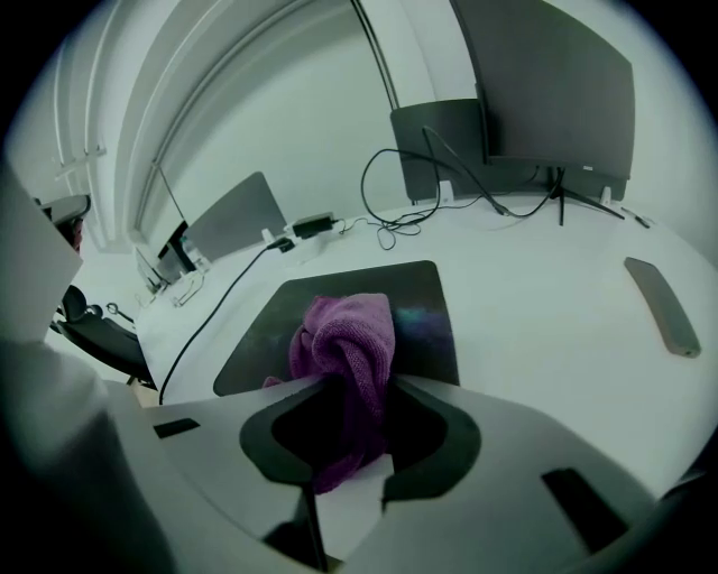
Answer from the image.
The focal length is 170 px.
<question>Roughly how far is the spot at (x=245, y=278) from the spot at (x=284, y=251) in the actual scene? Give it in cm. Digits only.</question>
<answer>15.9</answer>
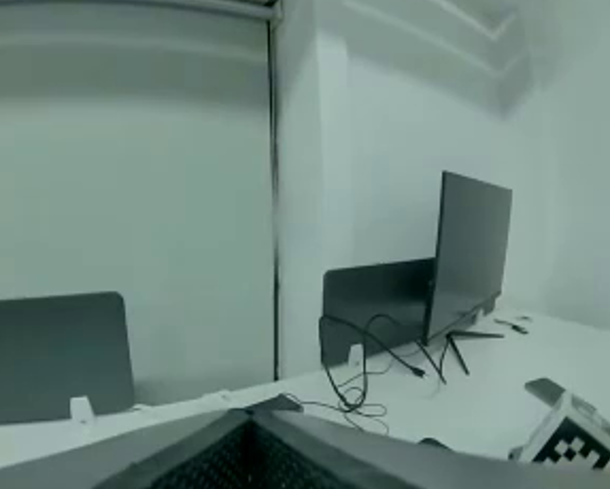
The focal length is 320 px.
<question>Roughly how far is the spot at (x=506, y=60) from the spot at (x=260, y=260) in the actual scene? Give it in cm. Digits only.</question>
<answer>137.3</answer>
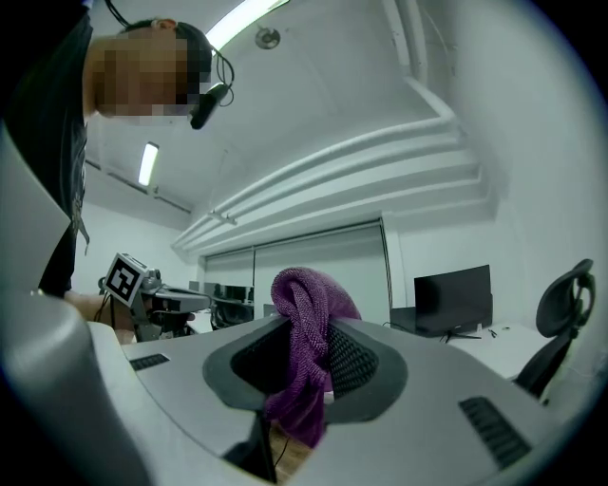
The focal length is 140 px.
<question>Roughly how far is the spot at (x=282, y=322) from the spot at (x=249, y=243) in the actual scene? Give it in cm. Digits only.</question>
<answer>214.3</answer>
